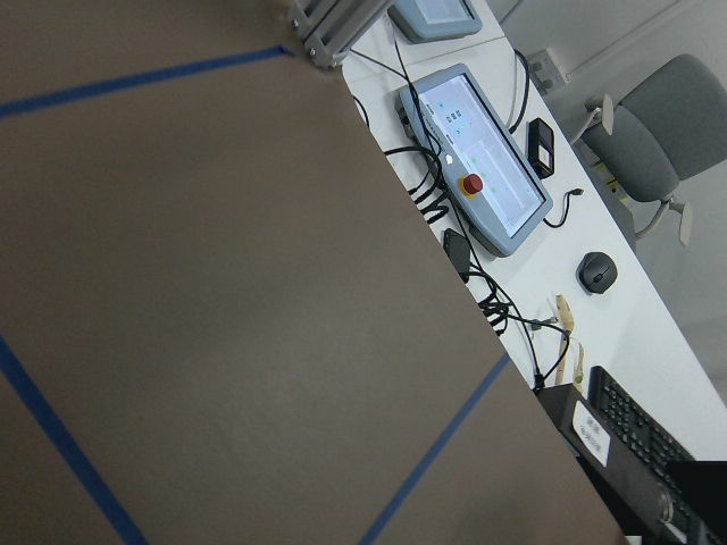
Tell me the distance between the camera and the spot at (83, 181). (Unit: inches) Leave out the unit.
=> 14.4
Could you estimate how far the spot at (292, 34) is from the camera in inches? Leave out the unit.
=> 21.4
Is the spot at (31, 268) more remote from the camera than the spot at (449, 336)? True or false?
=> False.
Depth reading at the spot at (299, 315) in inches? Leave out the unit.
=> 17.3
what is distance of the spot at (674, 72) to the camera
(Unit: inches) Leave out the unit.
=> 69.0
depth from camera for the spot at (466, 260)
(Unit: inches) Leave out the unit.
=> 29.4
